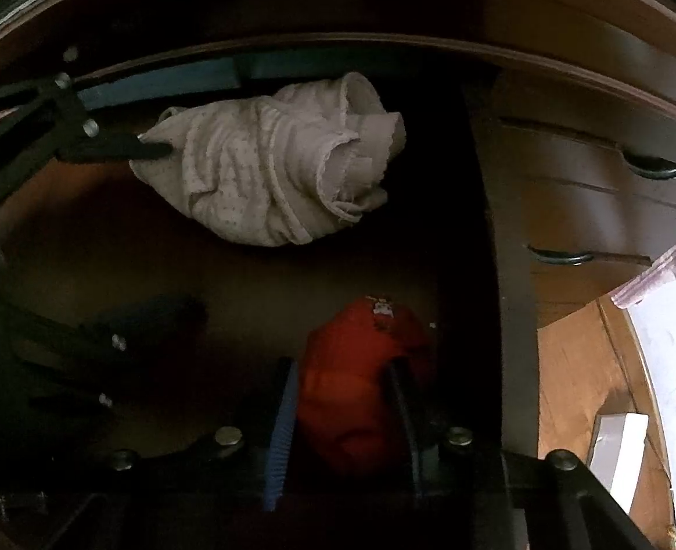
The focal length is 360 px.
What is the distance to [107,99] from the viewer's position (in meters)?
0.189

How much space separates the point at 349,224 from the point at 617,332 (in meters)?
0.859

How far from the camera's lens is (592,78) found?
0.298 ft

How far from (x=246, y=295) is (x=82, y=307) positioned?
0.100 metres

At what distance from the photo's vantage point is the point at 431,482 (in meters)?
0.068

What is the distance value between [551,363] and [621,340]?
23.3 centimetres

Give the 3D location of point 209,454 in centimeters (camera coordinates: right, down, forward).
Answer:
(-3.1, 4.4, 7.6)

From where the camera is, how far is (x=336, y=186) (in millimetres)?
139

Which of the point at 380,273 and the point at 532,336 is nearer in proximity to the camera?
the point at 532,336

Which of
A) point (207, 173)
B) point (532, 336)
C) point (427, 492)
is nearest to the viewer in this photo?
point (427, 492)

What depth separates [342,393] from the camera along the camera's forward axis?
0.365 ft

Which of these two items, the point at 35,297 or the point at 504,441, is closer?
the point at 504,441

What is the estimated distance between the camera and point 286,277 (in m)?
0.159

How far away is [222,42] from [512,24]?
96 mm

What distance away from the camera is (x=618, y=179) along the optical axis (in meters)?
0.176

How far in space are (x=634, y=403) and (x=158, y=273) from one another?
96.4cm

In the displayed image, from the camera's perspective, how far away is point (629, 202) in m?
0.196

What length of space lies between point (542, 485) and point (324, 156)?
126mm

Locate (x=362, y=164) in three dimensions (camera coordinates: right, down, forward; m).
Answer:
(0.010, -0.044, 0.140)

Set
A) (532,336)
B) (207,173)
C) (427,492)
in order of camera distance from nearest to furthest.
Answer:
(427,492), (532,336), (207,173)

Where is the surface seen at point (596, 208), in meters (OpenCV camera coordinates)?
(0.191, -0.049, 0.212)

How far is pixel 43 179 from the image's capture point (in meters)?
0.192

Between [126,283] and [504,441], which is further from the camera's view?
[126,283]
